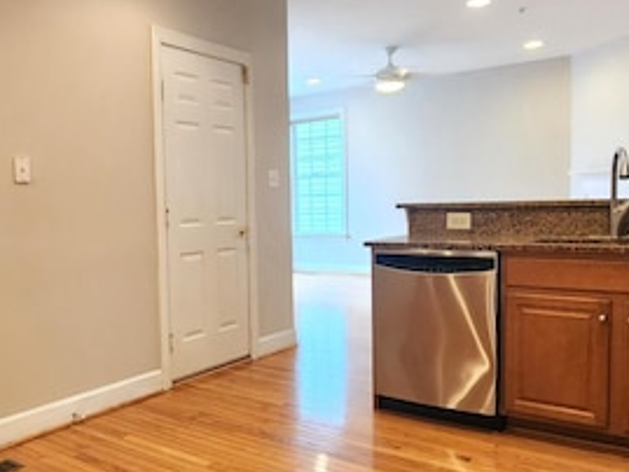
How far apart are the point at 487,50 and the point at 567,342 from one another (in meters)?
4.99

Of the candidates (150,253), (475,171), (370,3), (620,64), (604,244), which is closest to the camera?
(604,244)

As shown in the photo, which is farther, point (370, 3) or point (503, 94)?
point (503, 94)

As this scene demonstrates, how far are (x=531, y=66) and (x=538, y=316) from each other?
5741 millimetres

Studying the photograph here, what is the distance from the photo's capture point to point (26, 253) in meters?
2.81

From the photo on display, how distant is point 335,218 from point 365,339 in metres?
4.47

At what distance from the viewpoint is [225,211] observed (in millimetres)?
4064

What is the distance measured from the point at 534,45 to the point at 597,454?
5.25m

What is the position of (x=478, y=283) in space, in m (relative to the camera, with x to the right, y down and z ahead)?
(0.70, 0.22, 3.03)

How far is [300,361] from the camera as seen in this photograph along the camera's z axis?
4.32 metres

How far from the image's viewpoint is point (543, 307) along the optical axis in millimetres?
2942

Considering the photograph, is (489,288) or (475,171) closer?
(489,288)

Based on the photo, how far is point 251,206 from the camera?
14.1ft

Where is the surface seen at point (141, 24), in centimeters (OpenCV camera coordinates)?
(-96, -115, 342)

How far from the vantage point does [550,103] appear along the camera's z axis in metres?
7.92

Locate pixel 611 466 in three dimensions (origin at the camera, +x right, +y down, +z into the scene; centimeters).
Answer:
(115, 92, 275)

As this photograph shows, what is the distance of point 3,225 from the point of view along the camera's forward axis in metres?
2.70

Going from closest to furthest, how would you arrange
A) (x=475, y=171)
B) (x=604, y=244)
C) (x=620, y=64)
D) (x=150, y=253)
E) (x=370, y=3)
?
(x=604, y=244) → (x=150, y=253) → (x=370, y=3) → (x=620, y=64) → (x=475, y=171)

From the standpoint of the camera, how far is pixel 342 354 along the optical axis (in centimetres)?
453

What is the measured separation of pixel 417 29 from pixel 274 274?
2.89 m

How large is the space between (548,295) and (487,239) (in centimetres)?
49

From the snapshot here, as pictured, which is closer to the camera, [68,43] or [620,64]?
[68,43]

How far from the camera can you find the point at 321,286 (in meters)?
7.90
